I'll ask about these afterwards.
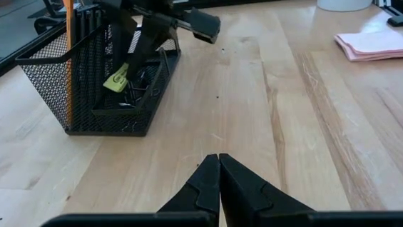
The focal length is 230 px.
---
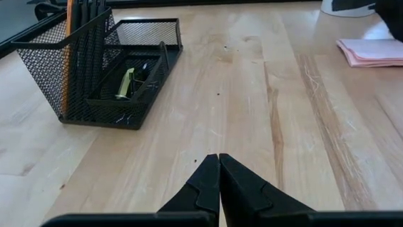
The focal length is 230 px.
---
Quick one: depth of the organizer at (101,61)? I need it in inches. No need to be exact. 10
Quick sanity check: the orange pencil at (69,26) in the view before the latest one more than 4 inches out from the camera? Yes.
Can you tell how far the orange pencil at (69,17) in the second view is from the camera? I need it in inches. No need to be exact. 10
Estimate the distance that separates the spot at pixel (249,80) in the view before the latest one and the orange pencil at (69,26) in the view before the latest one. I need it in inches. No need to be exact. 9
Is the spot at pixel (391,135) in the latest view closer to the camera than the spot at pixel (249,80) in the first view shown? Yes.
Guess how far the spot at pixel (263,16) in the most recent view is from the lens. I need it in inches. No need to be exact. 19
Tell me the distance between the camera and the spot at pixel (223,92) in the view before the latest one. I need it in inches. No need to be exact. 12
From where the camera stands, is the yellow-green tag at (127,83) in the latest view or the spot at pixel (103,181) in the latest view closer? spot at pixel (103,181) in the latest view
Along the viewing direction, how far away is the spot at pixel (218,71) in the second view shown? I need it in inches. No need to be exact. 13
